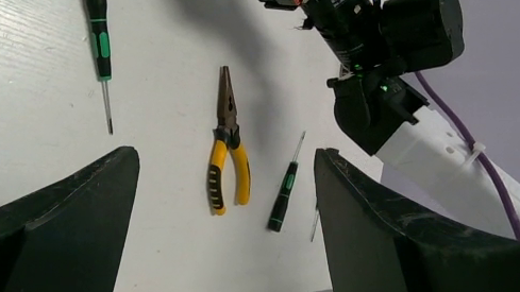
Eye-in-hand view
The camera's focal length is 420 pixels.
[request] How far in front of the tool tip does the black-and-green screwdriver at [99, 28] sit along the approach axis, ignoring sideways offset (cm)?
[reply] Approximately 18.6 cm.
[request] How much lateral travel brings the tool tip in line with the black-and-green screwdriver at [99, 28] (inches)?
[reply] Left by 4.4 in.
